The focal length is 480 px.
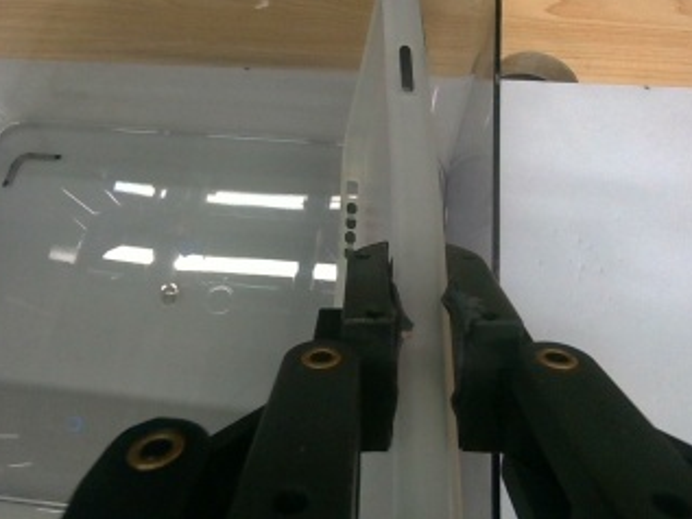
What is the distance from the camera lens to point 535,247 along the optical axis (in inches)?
7.92

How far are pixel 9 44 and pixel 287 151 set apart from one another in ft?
0.591

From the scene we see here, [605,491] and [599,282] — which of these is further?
[599,282]

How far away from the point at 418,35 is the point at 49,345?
187 millimetres

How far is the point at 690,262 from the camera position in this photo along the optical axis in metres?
0.194

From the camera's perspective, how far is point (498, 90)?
11.4 cm

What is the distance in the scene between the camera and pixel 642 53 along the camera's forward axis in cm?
26.0

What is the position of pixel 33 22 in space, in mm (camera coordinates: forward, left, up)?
(278, 179, 136)

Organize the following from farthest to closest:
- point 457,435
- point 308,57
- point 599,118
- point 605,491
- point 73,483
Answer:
point 308,57, point 599,118, point 73,483, point 457,435, point 605,491

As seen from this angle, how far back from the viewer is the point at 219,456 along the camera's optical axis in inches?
2.43

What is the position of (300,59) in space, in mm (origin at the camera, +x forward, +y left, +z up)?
(248, 24, 104)

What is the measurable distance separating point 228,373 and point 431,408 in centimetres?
12.8

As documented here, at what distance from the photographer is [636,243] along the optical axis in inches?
7.83

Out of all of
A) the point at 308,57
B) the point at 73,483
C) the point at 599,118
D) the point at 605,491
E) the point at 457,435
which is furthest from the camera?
the point at 308,57

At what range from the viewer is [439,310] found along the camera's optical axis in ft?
0.285

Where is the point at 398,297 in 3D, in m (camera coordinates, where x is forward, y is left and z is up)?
(0.088, -0.010, -0.007)

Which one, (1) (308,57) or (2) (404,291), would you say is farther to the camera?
(1) (308,57)

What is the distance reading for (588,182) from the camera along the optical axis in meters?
0.211

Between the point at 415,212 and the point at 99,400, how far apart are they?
0.161 m

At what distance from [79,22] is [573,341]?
0.312m

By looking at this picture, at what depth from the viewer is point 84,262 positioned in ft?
0.699

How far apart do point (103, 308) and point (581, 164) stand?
22.1cm

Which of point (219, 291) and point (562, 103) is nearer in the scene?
point (219, 291)
